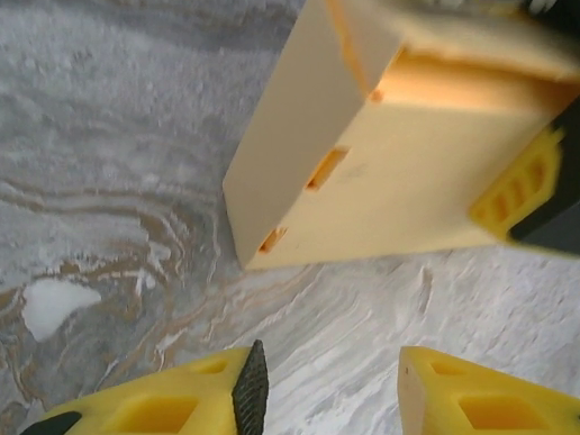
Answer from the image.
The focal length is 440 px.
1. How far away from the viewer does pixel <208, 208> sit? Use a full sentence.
The distance between the lens and pixel <208, 208> is 7.2 in.
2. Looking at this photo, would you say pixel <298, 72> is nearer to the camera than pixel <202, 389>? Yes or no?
no
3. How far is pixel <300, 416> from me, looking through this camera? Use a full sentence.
The distance between the lens and pixel <300, 416> is 6.1 in.
